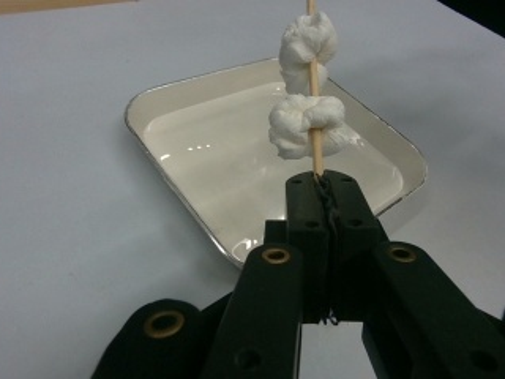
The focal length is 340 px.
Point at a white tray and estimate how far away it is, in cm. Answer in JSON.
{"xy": [196, 119], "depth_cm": 23.3}
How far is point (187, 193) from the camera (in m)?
0.193
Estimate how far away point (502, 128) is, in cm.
30.2
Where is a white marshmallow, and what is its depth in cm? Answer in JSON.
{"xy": [310, 35], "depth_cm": 13.7}
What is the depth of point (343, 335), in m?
0.160
